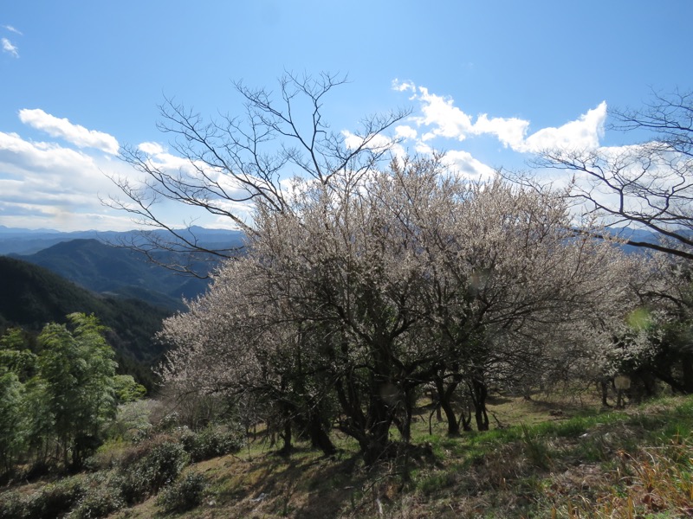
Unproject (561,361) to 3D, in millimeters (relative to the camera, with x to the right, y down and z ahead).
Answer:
(3796, 1795, 6867)

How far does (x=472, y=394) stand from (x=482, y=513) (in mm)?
6288

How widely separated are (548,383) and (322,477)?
5539 mm

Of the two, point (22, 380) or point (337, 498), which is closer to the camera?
point (337, 498)

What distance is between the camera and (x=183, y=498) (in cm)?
933

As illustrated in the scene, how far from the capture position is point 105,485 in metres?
12.1

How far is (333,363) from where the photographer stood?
6879mm

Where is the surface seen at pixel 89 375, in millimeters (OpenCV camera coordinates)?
(-13066, 5927, 19812)

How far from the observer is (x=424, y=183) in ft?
23.1

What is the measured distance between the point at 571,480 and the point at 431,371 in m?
2.83

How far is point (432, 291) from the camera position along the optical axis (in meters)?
6.20

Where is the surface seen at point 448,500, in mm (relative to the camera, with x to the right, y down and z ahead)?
(1229, 2913, 4703)

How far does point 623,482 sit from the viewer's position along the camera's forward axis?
3506 millimetres

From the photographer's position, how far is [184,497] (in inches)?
366

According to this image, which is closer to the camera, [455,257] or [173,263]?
[455,257]

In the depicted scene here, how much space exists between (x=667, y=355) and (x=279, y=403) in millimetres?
14085

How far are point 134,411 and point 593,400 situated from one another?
2535 cm

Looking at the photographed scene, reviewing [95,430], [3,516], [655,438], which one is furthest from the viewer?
[95,430]

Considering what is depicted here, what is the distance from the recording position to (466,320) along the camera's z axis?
20.2 feet

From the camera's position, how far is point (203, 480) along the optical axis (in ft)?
32.3

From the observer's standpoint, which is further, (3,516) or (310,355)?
(3,516)

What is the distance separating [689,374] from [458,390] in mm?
10089

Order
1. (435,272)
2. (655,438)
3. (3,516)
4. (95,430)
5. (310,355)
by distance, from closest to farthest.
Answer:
(655,438) < (435,272) < (310,355) < (3,516) < (95,430)
